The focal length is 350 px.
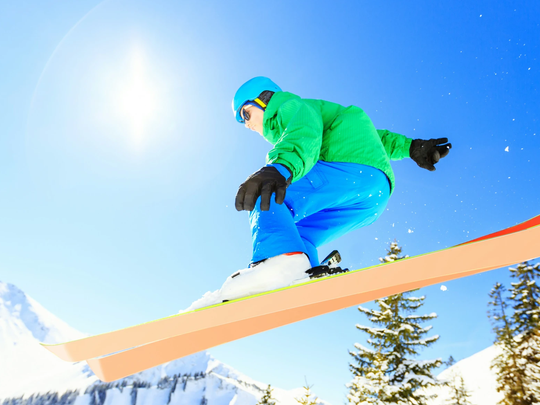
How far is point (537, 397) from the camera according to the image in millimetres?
11760

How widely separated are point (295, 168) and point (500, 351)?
17857 millimetres

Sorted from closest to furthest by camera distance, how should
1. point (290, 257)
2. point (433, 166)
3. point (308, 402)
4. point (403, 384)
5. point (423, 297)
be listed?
point (290, 257) < point (433, 166) < point (403, 384) < point (423, 297) < point (308, 402)

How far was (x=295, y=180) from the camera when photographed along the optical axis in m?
1.88

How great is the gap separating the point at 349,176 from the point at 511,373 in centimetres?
1527

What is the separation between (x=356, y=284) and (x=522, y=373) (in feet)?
49.3

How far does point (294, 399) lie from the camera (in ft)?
38.5

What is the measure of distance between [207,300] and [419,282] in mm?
1312

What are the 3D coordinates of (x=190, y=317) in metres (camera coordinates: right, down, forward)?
(-0.44, 0.64, 1.98)

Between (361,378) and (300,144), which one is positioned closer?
(300,144)

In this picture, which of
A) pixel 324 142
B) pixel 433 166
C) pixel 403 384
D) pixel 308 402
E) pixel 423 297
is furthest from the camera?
pixel 308 402

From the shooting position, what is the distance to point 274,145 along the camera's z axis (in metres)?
2.21

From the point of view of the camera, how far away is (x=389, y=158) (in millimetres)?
2978

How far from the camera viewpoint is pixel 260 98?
257cm

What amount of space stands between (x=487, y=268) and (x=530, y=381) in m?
14.6

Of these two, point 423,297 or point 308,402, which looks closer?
point 423,297

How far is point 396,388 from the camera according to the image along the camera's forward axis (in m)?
8.06

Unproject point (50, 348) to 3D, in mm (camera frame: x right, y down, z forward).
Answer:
(-1321, 884, 2206)

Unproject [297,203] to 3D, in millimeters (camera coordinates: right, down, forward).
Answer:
(176, 4, 2189)

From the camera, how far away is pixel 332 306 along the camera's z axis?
2368 millimetres

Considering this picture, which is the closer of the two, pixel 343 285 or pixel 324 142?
pixel 343 285

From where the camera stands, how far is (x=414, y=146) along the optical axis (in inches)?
120

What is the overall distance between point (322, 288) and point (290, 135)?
0.86 meters
